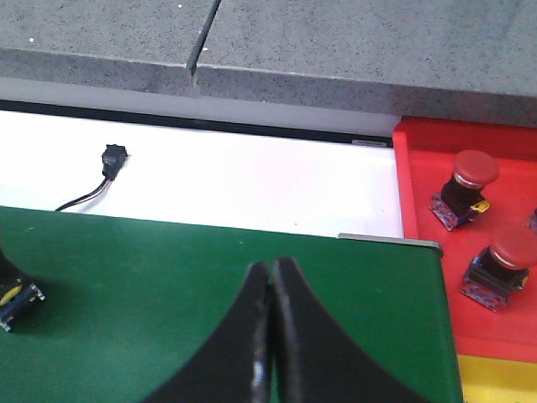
Prompt: How should I move, left or right, to get my gripper in line with the red plastic tray at [524, 332]?
A. left
B. right
Response: B

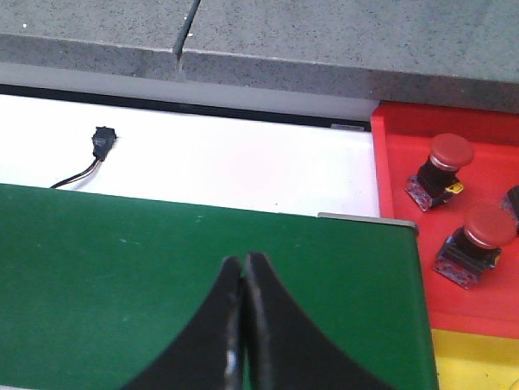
Prompt: How should I move, left or right, to get my gripper in line with the red plastic tray at [485, 310]?
A. left
B. right
Response: B

